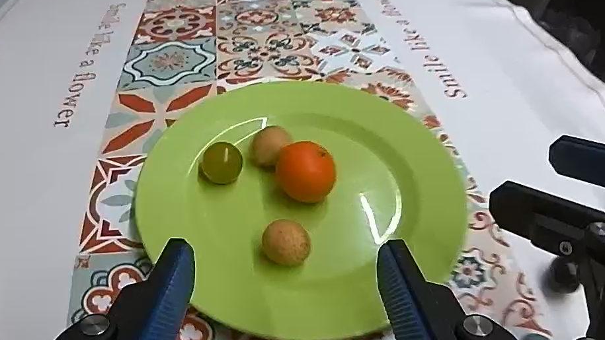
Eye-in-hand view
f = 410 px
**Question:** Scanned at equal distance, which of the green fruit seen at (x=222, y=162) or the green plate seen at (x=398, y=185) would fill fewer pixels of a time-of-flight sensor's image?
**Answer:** The green fruit.

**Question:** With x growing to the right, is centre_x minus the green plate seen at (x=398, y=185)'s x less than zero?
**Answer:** Yes.

